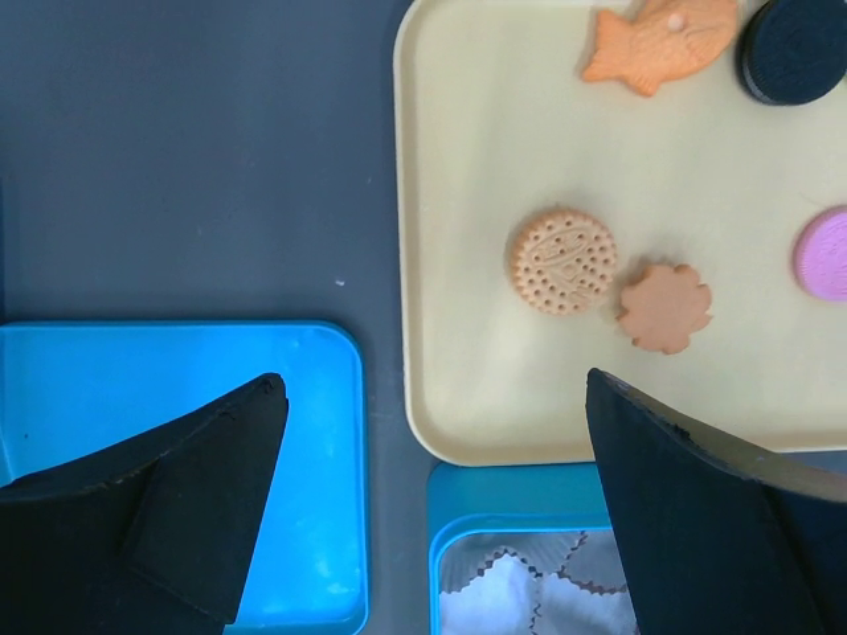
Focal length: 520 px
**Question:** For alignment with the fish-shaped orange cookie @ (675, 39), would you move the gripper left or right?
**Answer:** right

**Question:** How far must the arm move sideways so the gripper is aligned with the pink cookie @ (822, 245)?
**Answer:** right 185 millimeters

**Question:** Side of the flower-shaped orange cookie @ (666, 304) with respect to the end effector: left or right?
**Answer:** right

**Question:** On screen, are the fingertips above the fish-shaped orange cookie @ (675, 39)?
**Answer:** no

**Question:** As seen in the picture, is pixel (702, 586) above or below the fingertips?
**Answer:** below

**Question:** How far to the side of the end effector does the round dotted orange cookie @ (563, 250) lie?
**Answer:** right 59 millimeters

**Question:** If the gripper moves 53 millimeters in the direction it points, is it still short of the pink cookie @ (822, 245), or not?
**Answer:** yes

